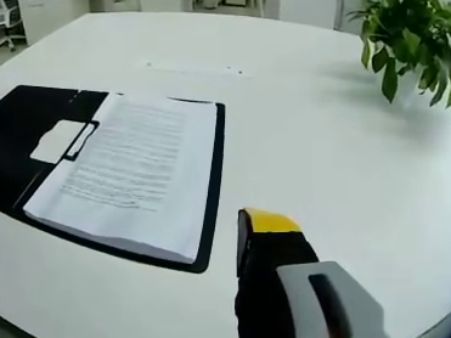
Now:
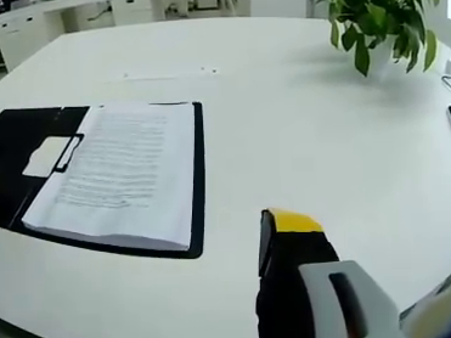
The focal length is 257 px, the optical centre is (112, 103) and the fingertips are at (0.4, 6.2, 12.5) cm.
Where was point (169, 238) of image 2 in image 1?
[174, 247]
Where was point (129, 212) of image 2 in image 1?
[136, 214]
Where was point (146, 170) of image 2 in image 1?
[159, 171]
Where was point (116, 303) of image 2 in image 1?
[111, 309]
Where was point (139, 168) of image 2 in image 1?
[152, 167]
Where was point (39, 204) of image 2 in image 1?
[43, 193]
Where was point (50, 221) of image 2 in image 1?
[52, 213]
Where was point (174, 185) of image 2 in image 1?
[186, 191]
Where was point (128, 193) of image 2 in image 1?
[137, 194]
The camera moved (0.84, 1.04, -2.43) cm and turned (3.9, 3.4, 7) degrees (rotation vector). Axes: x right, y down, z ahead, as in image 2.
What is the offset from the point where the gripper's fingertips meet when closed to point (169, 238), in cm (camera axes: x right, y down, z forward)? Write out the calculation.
In image 1: (174, 247)
Lens distortion: too large to triangulate
Estimated depth ≈ 24.6 cm
Right of the camera ≈ 6.1 cm
Down from the camera ≈ 14.6 cm
From the fingertips = (right, down, depth) − fingertips = (6.1, 14.6, 24.6) − (0.4, 6.2, 12.5) = (5.7, 8.4, 12.1) cm
Would the fingertips close on that exact spot? no
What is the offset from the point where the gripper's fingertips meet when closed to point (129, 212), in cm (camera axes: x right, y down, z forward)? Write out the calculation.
In image 1: (136, 214)
Lens distortion: small
With the camera's turn undone = (136, 214) rotated by (-3.9, -3.4, -7) degrees = (136, 232)
Parallax in y = 232 − 212 = 20 px
Pixels from centre = 232 − 103 = 129 px
Depth = (focal length × move down − pixels from centre × move ahead) / parallax = (257 × 1.04 − 129 × (-2.43)) / 20 = (267.28 − (-313.47)) / 20 = 580.75 / 20 = 29.0 cm
Right of the camera ≈ 2.1 cm
Down from the camera ≈ 13.2 cm
From the fingertips = (right, down, depth) − fingertips = (2.1, 13.2, 29.0) − (0.4, 6.2, 12.5) = (1.7, 7.0, 16.5) cm
Would the fingertips close on that exact spot? no
